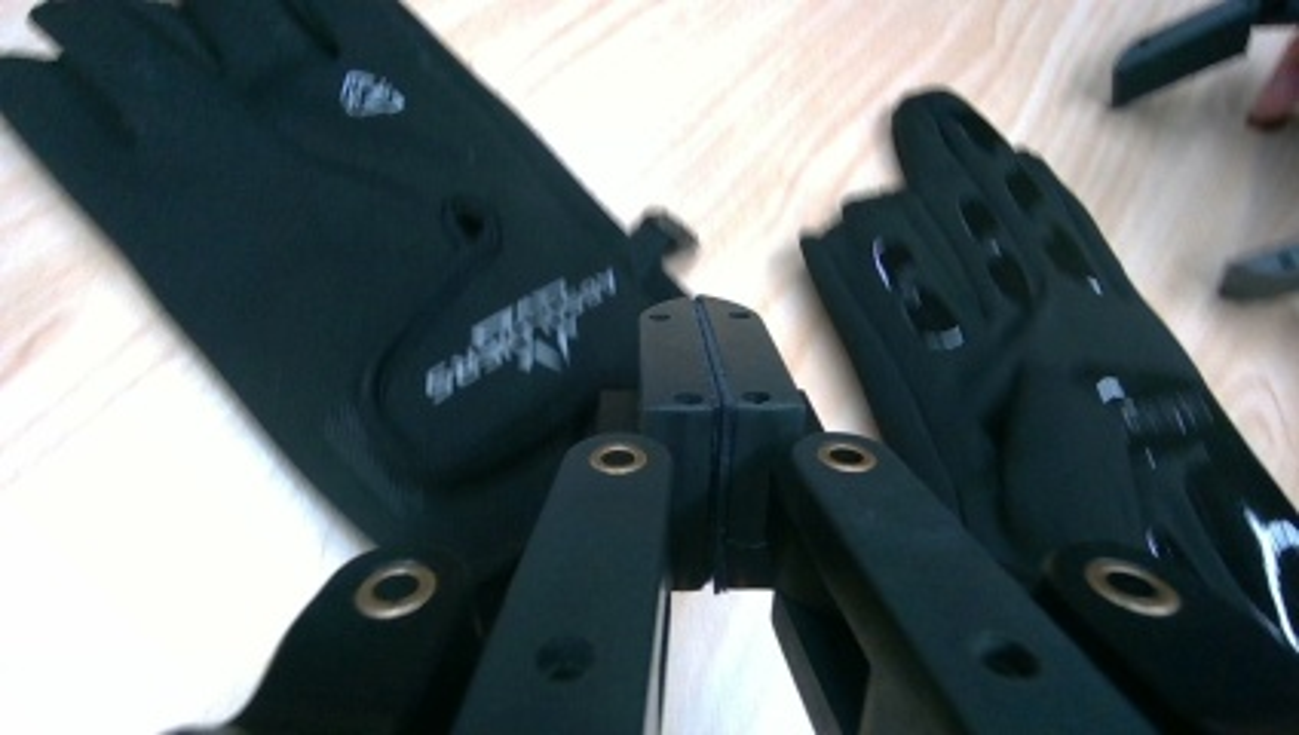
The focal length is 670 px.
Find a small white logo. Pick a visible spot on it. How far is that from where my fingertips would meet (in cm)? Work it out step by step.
Where the fingertips would meet: pixel (709, 379), depth ≈ 11.2 cm
Small white logo: pixel (525, 335), depth ≈ 13.8 cm
Forward = object depth - fingertip depth = 13.8 - 11.2 = 2.6 cm
Right of the fingertips ≈ -3.6 cm
Down from the fingertips ≈ -0.9 cm
Distance = √(forward² + right² + down²) = √(2.6² + (-3.6)² + (-0.9)²) = 4.5 cm
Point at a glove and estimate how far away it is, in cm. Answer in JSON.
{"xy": [402, 283], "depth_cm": 13.9}
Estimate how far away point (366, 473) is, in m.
0.122
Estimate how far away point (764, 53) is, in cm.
22.0
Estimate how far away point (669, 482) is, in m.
0.074
